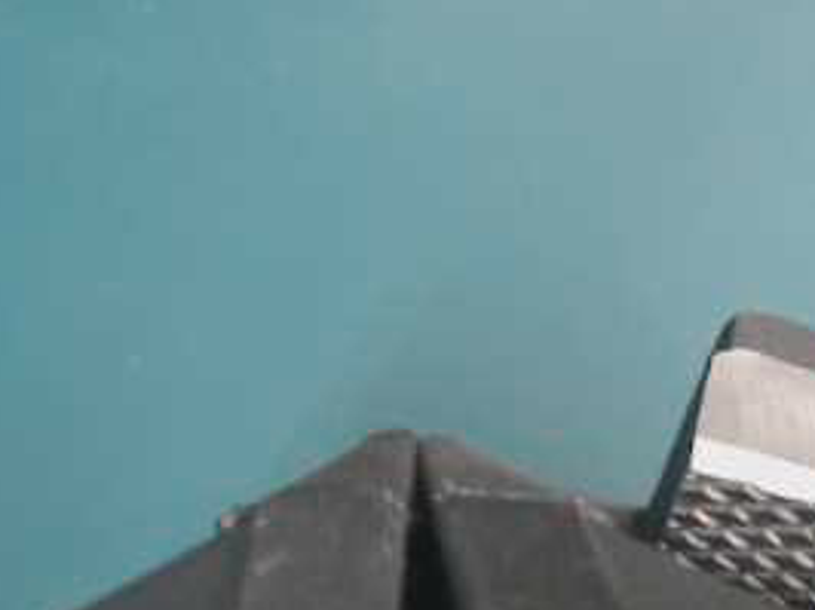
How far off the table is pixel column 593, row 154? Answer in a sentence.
Its height is 0.0 cm.
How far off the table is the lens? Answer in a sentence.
It's 20.7 cm up.
